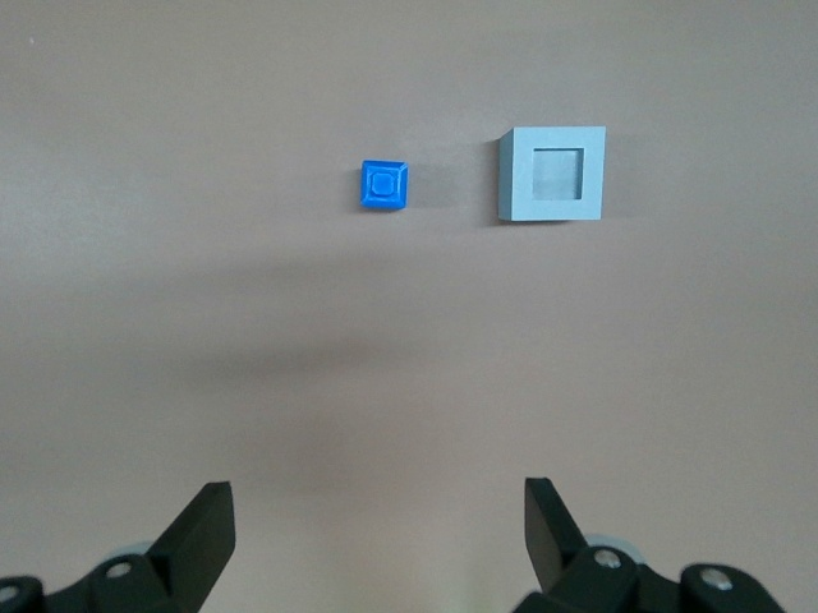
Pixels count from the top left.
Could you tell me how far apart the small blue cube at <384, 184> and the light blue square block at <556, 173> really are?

174 mm

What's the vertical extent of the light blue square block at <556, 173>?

78 mm

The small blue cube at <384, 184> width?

47 mm

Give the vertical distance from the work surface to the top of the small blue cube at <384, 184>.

70 mm

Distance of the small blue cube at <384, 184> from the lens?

495 mm

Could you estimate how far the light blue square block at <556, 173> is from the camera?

495 mm

